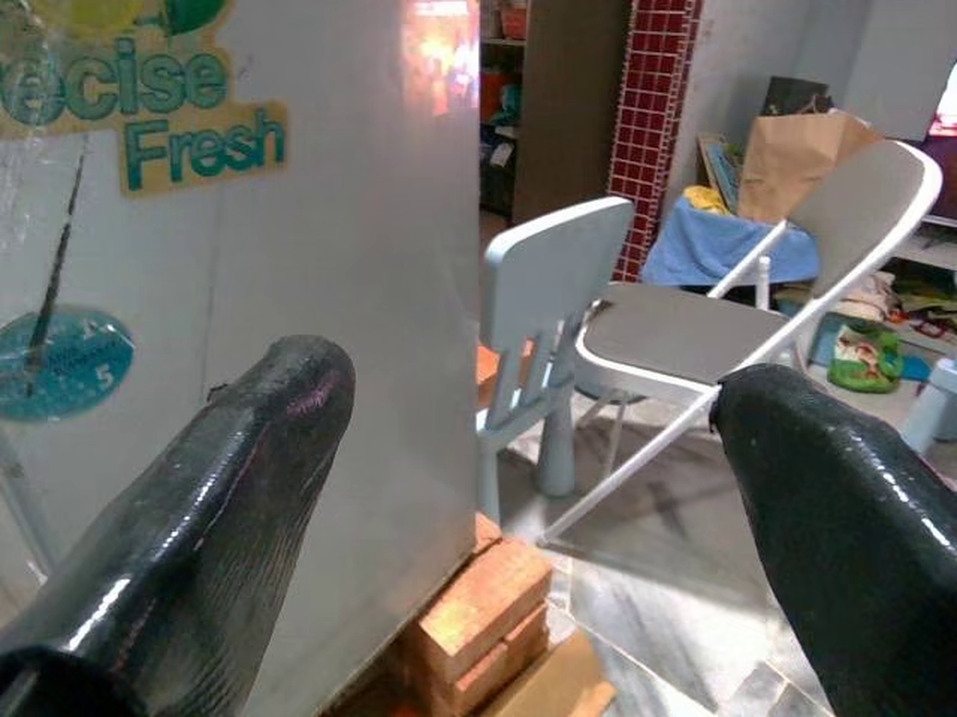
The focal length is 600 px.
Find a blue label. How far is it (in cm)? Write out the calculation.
Pixel: (84, 365)
Endpoints: (67, 308), (67, 416)
Apparent span = 416 − 308 = 108 px
Actual span ≈ 6.1 cm
Depth = focal length × actual span / apparent span = 600 × 6.1 / 108 = 33.9 cm
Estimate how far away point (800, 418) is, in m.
0.080
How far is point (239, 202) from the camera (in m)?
0.374
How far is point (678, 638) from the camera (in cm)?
91.6
